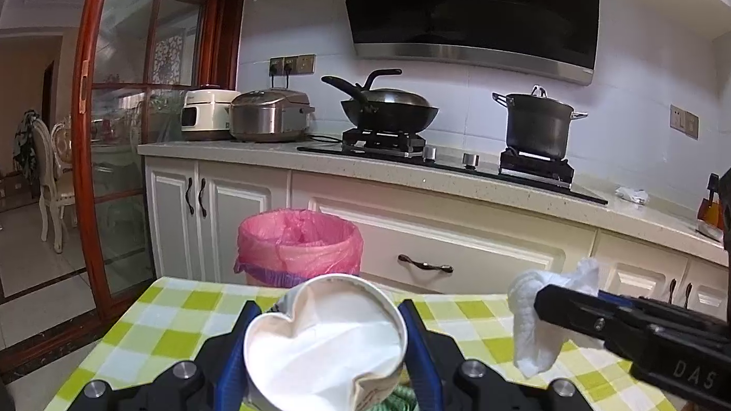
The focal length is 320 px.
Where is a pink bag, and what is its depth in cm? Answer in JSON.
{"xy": [286, 247], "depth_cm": 54.2}
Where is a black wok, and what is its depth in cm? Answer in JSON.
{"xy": [373, 108], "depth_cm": 83.1}
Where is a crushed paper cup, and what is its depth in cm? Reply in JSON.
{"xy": [324, 357], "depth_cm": 9.7}
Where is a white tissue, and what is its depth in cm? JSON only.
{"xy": [540, 341], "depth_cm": 15.3}
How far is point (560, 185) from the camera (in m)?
0.644
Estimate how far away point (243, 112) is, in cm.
110.5
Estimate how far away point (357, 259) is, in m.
0.622
